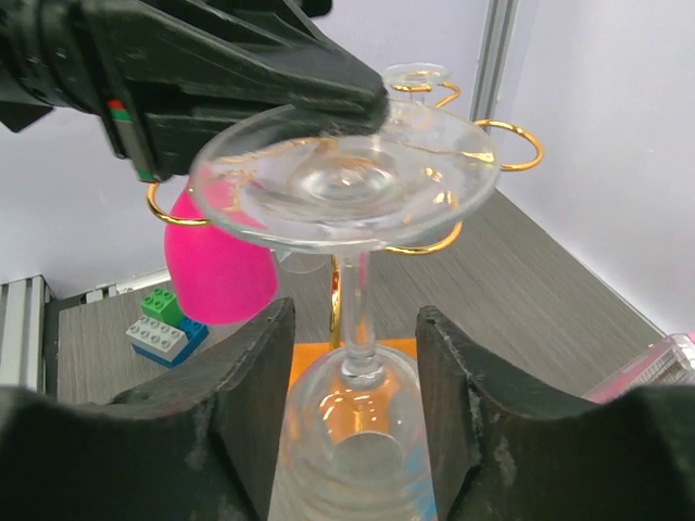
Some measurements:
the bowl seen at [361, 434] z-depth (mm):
167
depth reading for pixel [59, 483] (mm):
42
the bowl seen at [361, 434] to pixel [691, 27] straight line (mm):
561
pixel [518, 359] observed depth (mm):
561
